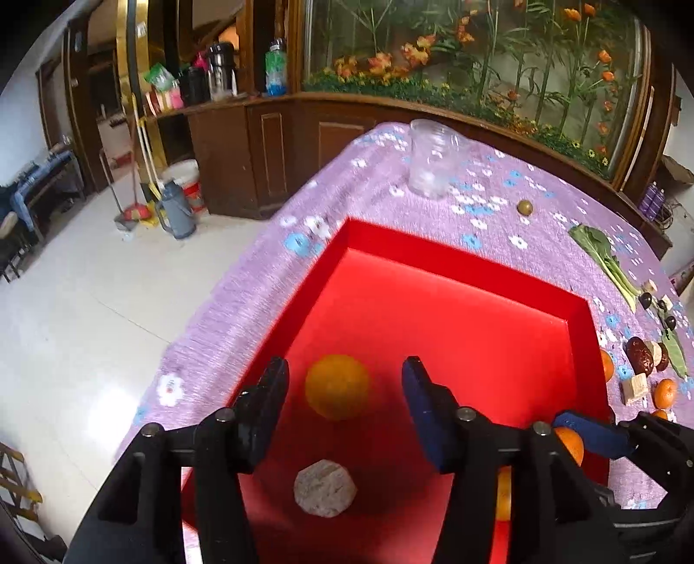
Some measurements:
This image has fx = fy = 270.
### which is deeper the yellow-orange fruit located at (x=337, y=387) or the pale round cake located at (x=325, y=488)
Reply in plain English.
Checking the yellow-orange fruit located at (x=337, y=387) against the pale round cake located at (x=325, y=488), the farther from the camera turns out to be the yellow-orange fruit.

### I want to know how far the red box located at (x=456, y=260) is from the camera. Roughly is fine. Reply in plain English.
The red box located at (x=456, y=260) appears at a camera distance of 200 millimeters.

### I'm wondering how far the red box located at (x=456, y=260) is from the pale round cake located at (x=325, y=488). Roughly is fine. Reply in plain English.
The red box located at (x=456, y=260) lies at a distance from the pale round cake located at (x=325, y=488) of about 181 millimeters.

